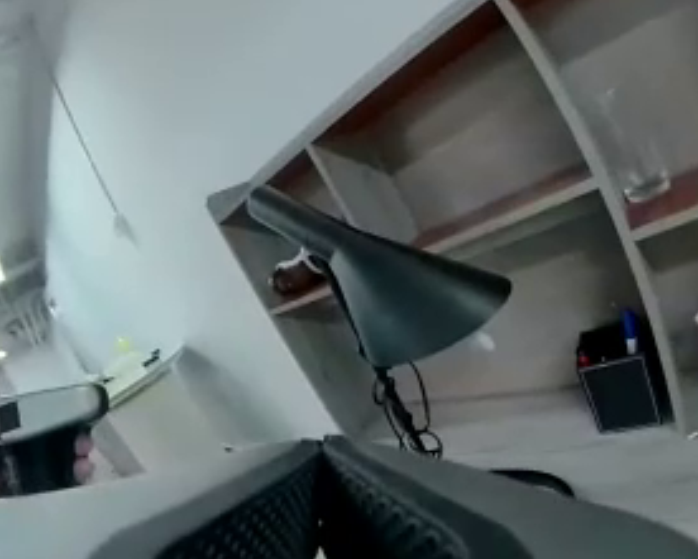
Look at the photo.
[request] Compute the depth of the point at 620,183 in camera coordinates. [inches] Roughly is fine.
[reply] 16 in
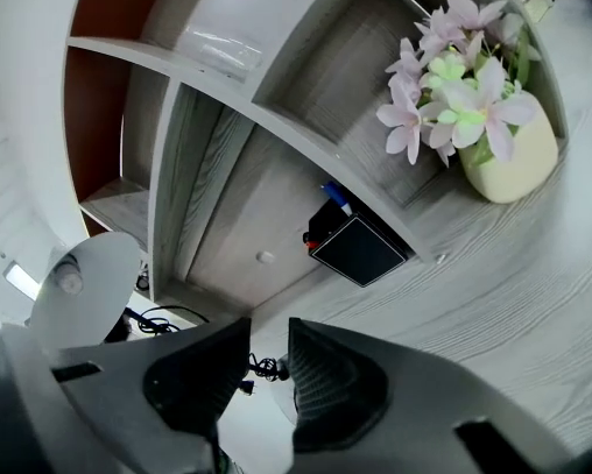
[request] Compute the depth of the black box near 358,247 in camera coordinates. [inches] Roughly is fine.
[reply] 9 in
